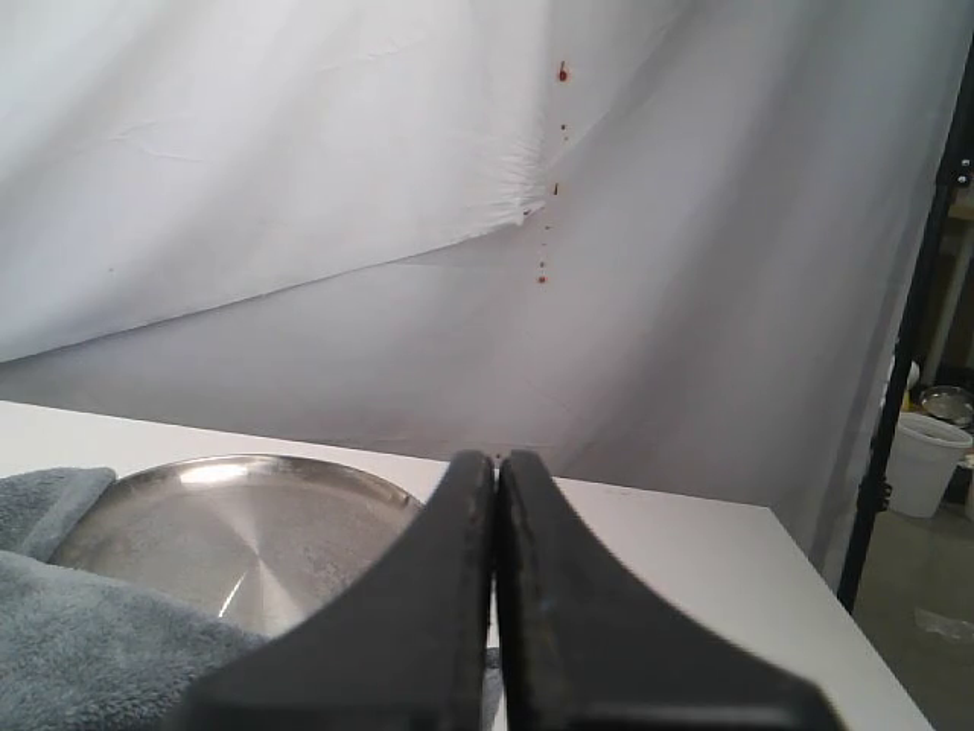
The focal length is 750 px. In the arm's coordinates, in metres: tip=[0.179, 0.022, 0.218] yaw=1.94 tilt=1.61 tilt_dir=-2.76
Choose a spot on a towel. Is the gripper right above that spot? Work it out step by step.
Towel: at (75, 641)
Where the gripper would land: below the image
Offset right in the image ~ -0.143 m
Offset up in the image ~ 0.152 m
Image right, in the arm's axes = (cos(yaw), sin(yaw)) = (cos(1.94), sin(1.94)) = (-0.361, 0.933)
Image up, in the arm's axes = (-sin(yaw), cos(yaw)) = (-0.933, -0.361)
Move = offset right * image right + offset up * image up = -0.143 * (-0.361, 0.933) + 0.152 * (-0.933, -0.361) = (-0.090, -0.188) m
Goal = tip + move = (0.179, 0.022) + (-0.090, -0.188) = (0.089, -0.166) m
Length of the move = sqrt((-0.090)**2 + (-0.188)**2) = 0.208 m
Lined up (within 0.02 m)? 0.208 >= 0.02, so no
